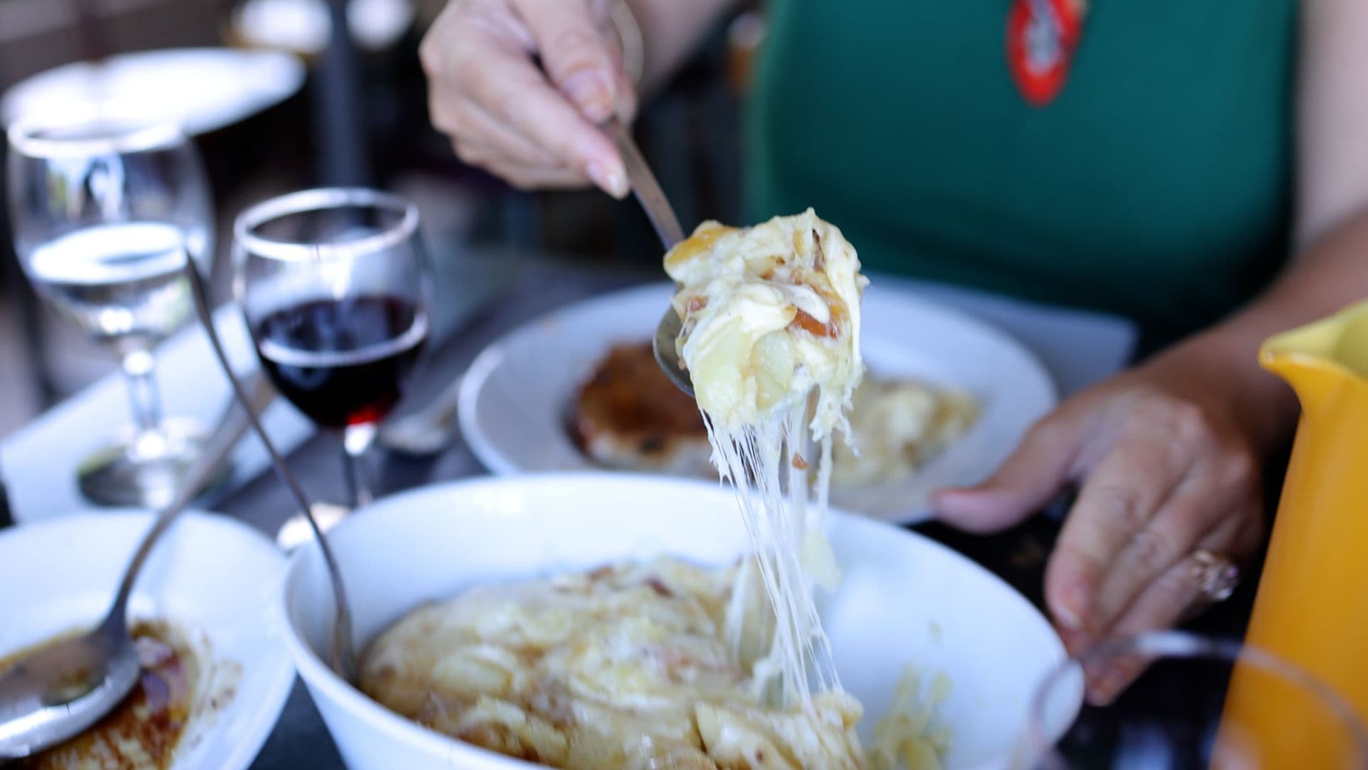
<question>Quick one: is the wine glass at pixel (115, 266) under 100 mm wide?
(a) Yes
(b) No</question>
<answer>(a) Yes</answer>
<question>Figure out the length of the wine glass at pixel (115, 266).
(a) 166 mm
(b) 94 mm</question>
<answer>(a) 166 mm</answer>
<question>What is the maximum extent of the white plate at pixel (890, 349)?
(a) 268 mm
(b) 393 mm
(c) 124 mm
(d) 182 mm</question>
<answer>(a) 268 mm</answer>
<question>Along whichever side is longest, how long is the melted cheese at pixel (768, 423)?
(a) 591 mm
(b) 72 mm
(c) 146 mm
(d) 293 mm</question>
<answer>(c) 146 mm</answer>
